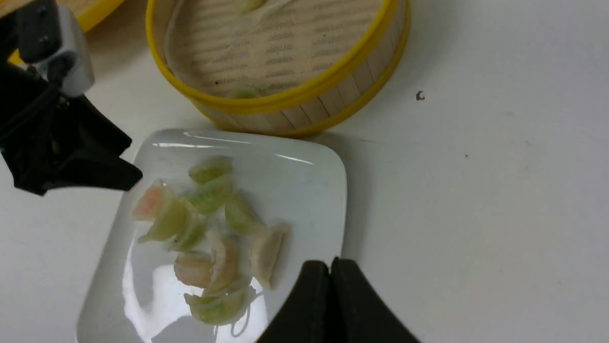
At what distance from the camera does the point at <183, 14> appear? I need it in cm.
about 51.7 cm

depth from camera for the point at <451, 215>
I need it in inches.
about 15.0 in

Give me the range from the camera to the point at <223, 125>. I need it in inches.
about 18.8 in

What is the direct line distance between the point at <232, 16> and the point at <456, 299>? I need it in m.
about 0.359 m

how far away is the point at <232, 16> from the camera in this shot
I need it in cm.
about 49.7 cm

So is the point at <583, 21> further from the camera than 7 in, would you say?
yep

